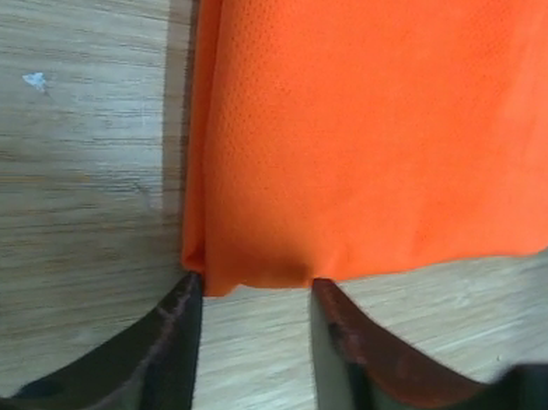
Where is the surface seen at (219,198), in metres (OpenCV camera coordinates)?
(-0.014, -0.002, 0.136)

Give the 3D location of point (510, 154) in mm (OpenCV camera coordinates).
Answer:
(84, -18, 195)

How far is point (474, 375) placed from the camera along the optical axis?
27.3 centimetres

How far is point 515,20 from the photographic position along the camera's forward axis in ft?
0.573

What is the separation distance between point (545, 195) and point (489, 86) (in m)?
0.065

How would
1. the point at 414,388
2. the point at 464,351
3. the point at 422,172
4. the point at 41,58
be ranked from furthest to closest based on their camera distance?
1. the point at 464,351
2. the point at 422,172
3. the point at 41,58
4. the point at 414,388

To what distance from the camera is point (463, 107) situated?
17.6 centimetres

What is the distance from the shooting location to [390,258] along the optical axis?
177mm

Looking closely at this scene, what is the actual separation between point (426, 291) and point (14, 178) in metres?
0.165

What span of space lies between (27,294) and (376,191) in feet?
0.322

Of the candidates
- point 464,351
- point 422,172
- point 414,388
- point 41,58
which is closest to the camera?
point 414,388

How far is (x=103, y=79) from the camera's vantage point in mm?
121

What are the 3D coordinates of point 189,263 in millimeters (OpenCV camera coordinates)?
(-22, 16, 146)

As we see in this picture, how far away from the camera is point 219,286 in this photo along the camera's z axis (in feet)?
0.480

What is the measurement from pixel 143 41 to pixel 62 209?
42 millimetres

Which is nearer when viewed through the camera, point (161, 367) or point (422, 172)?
point (161, 367)

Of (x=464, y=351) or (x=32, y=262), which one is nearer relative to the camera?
(x=32, y=262)

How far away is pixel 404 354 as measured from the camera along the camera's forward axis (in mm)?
91

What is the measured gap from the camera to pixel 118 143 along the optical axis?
0.127 m

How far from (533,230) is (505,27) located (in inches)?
3.51

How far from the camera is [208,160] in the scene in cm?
13.6

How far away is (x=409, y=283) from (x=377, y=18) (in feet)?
0.356

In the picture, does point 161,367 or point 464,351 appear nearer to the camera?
point 161,367
